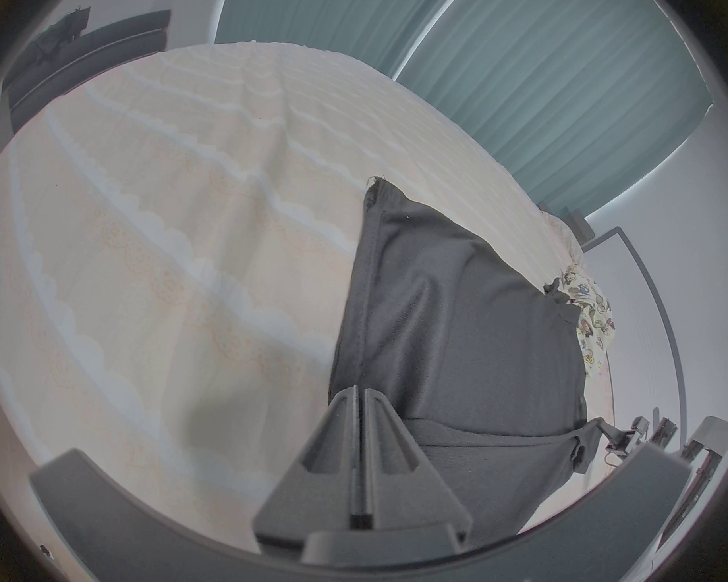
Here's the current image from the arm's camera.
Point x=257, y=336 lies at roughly 97 mm from the camera.
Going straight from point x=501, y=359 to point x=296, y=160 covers 275 mm.
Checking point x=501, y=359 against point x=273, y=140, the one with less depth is point x=273, y=140.
